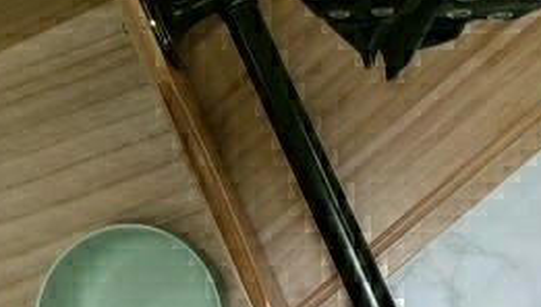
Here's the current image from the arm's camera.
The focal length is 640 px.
> At what distance from the camera does point column 349, row 106 appear?
441mm
> Next, the distance between point column 301, row 256 and point column 314, row 171.
88mm
> Nearer to camera: point column 264, row 193, or the dark bar handle at column 301, row 156? Don't guess: give not visible if it isn't shown.
the dark bar handle at column 301, row 156
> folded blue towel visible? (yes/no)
no
